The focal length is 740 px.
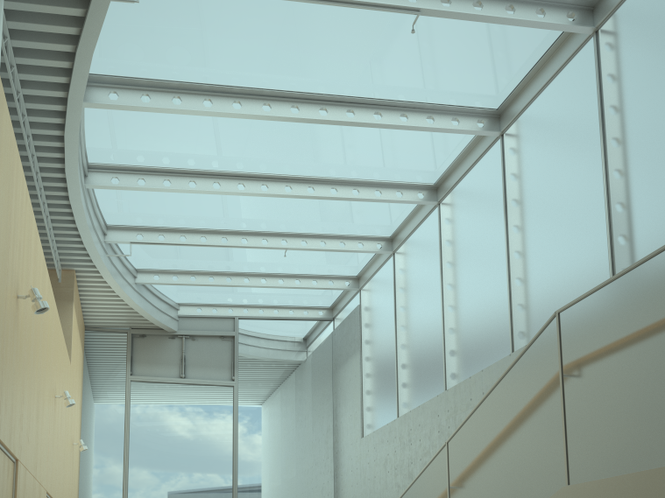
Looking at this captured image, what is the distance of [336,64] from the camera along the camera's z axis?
26.1 feet

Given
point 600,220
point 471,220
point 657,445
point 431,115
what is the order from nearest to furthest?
point 657,445, point 600,220, point 431,115, point 471,220

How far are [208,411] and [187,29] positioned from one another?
26.2ft

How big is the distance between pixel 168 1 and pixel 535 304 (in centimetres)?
430

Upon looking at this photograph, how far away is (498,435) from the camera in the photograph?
15.7 feet

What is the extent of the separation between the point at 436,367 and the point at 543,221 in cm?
277

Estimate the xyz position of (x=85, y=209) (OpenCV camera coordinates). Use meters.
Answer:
(-2.96, -0.45, 9.34)

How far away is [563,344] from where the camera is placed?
425cm

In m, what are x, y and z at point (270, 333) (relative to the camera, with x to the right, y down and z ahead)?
(-1.20, 1.61, 14.57)

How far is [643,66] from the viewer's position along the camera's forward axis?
6.71 meters

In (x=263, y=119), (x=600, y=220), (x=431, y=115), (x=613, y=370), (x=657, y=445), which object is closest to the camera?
(x=657, y=445)

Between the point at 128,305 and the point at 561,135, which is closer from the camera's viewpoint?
the point at 561,135

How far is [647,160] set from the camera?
6416 mm

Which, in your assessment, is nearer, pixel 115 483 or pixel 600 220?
pixel 600 220

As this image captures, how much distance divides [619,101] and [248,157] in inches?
166

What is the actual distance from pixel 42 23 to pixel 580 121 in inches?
183

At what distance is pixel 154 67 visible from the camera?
25.5 ft

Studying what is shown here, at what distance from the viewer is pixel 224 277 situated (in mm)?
12925

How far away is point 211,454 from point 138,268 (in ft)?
11.8

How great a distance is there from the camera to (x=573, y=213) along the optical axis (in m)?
7.32

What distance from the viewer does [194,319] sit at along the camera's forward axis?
1426 cm

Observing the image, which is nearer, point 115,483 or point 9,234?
point 9,234

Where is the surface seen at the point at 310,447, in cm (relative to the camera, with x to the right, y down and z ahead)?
(-41, 370, 1384)
